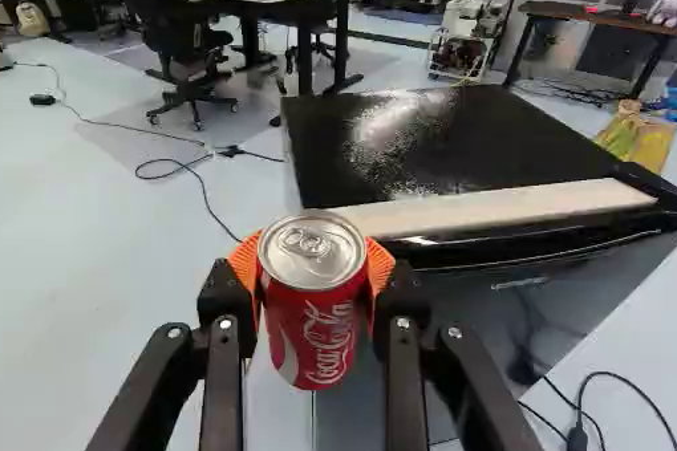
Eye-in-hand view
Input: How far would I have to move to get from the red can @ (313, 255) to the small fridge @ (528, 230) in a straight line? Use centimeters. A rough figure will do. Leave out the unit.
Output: 31
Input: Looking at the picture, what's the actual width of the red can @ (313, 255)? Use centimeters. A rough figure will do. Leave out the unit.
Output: 4
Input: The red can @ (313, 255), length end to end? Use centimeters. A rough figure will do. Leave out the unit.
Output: 11
